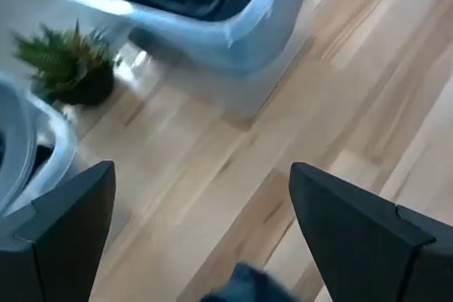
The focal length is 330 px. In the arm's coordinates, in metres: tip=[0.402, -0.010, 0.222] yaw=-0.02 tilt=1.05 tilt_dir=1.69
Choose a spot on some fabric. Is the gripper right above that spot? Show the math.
Fabric: pixel (251, 287)
Where the gripper would land: (251, 290)
Gap right in the picture ≈ 0.000 m
Gap up in the picture ≈ 0.003 m
Picture right, in the arm's axes = (cos(yaw), sin(yaw)) = (cos(-0.02), sin(-0.02)) = (1.000, -0.020)
Picture up, in the arm's axes = (-sin(yaw), cos(yaw)) = (0.020, 1.000)
Move = gap right × picture right + gap up × picture up = 0.000 × (1.000, -0.020) + 0.003 × (0.020, 1.000) = (0.000, 0.003) m
Goal = tip + move = (0.402, -0.010) + (0.000, 0.003) = (0.402, -0.007) m
Length of the move = √(0.000² + 0.003²) = 0.003 m
Lined up (within 0.02 m)? 0.003 < 0.02, so yes
